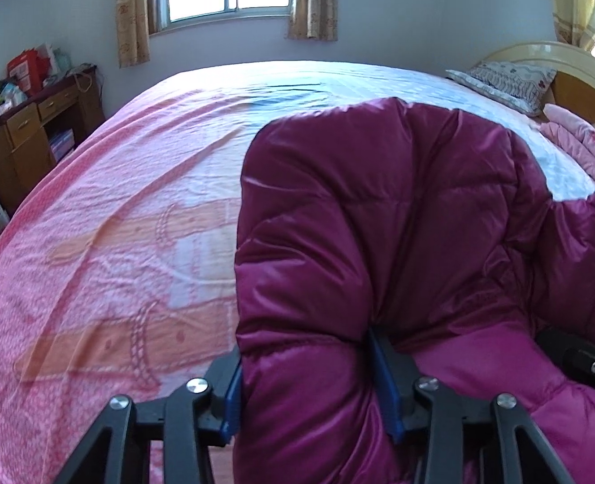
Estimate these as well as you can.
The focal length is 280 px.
Work out which of the pillow near (503, 80) and the spot at (241, 111) is closer to the camera.
Answer: The spot at (241, 111)
Seen from the camera, which is farther off, the big puffy magenta jacket near (386, 227) or the bed near (117, 227)?
Answer: The bed
Has the spot at (471, 266) got more than 0.05m of space between it and the camera?
Answer: Yes
